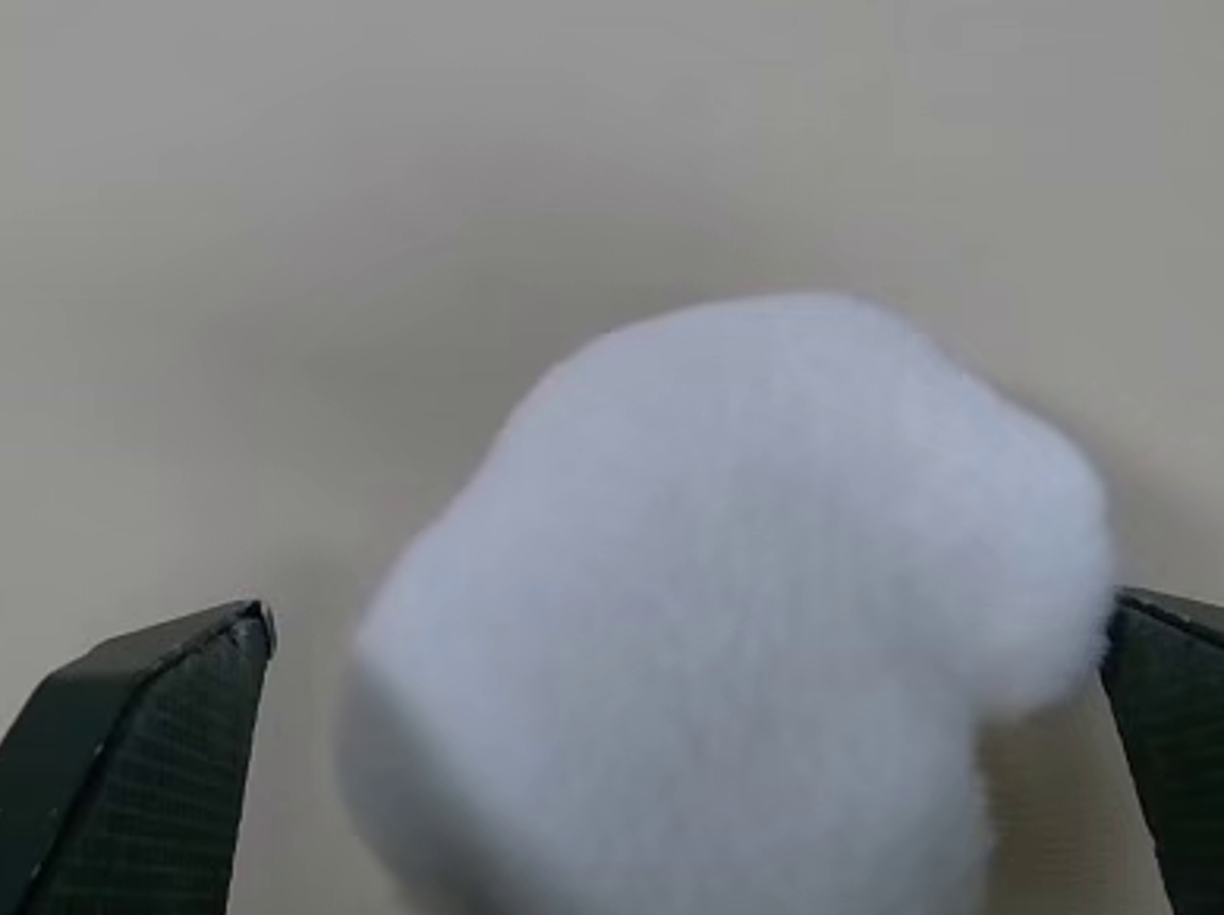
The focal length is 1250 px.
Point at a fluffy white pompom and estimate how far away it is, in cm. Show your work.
Pixel: (734, 646)
Opposite edges: (435, 521), (984, 780)
Size in the image = sqrt((984 - 435)^2 + (780 - 521)^2) = 607 px
Physical size ≈ 4.6 cm
Distance = focal length * physical size / size in the image = 1250 * 4.6 / 607 = 9.5 cm
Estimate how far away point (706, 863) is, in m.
0.092
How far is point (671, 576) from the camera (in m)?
0.097
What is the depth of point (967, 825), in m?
0.093
